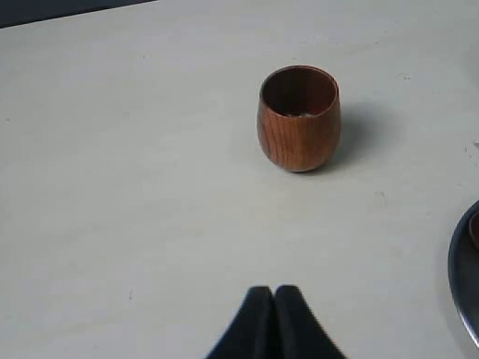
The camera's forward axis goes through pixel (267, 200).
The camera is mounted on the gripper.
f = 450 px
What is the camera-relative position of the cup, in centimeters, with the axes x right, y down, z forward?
(1.5, -5.1, 37.5)
